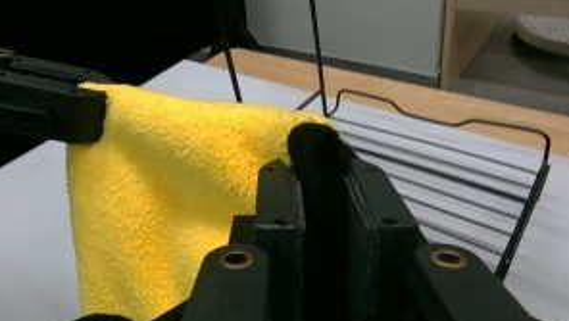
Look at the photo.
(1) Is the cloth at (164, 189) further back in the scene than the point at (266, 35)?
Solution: No
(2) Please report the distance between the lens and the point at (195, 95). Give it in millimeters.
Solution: Approximately 569mm
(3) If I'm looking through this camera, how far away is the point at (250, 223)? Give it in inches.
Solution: Approximately 3.5in
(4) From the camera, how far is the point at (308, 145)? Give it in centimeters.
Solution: Approximately 9.8cm
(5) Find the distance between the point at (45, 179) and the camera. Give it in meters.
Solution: Approximately 0.469m
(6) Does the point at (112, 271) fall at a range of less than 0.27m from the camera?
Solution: Yes
